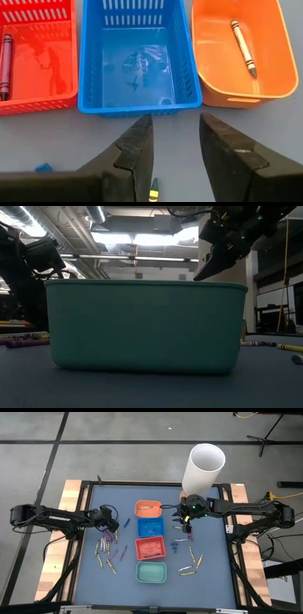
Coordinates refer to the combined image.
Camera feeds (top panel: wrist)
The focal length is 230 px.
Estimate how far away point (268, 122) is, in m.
0.270
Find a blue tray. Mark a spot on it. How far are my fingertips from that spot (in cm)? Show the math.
Where the fingertips would meet: pixel (176, 128), depth ≈ 10.9 cm
Blue tray: pixel (139, 46), depth ≈ 29.7 cm
Forward = object depth − fingertip depth = 29.7 − 10.9 = 18.8 cm
Right of the fingertips ≈ -3.0 cm
Down from the fingertips ≈ -7.4 cm
Straight-line distance = √(forward² + right² + down²) = √(18.8² + (-3.0)² + (-7.4)²) = 20.4 cm
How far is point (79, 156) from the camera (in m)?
0.235
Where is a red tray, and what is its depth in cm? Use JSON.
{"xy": [45, 61], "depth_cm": 27.6}
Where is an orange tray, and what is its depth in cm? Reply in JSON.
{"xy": [272, 47], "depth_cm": 27.0}
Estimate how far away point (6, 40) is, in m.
0.274
